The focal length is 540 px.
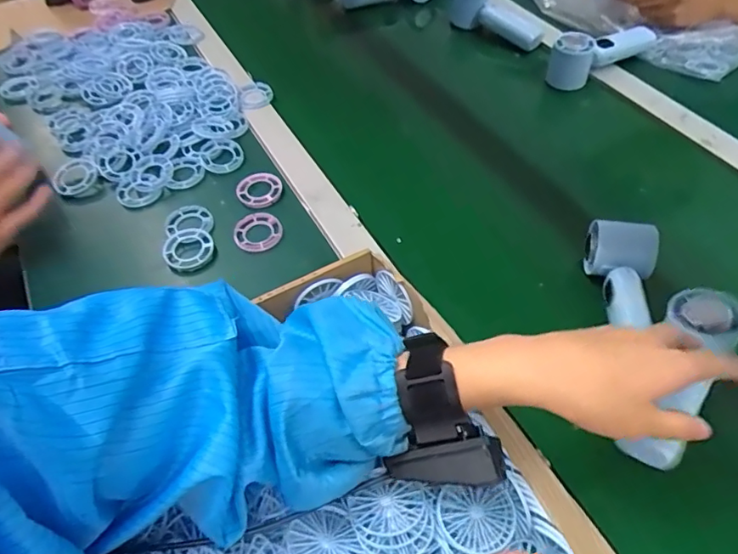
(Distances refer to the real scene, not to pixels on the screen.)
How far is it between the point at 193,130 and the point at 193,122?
1.5cm

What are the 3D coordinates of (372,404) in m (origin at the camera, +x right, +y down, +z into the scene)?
(0.002, 0.074, 0.315)

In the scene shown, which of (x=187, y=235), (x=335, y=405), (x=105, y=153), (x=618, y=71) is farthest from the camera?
(x=618, y=71)

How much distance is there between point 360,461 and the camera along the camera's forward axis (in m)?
0.345

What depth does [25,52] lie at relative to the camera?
0.758 metres

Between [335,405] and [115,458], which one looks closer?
[115,458]

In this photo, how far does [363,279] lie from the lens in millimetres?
458

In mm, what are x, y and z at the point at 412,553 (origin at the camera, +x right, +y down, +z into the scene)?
(27, 171, 334)

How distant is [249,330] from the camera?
0.390 m

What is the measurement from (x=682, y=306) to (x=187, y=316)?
1.233ft

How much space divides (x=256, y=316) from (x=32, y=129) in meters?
0.502

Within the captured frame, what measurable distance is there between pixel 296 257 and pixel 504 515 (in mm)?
325

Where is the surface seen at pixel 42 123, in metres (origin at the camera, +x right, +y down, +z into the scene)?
(-0.418, -0.196, 0.692)

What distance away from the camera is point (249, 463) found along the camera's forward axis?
0.997 feet

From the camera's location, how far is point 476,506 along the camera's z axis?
0.354m

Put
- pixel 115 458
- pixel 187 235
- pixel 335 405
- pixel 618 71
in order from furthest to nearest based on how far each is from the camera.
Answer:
1. pixel 618 71
2. pixel 187 235
3. pixel 335 405
4. pixel 115 458

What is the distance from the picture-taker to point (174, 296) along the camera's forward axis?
0.317 meters

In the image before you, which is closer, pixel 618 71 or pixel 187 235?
pixel 187 235

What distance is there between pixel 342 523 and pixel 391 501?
0.113 feet

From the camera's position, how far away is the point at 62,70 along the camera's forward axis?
2.409ft

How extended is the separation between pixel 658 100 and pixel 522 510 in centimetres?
56.7

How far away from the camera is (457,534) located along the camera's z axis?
34.5 centimetres

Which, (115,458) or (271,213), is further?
(271,213)
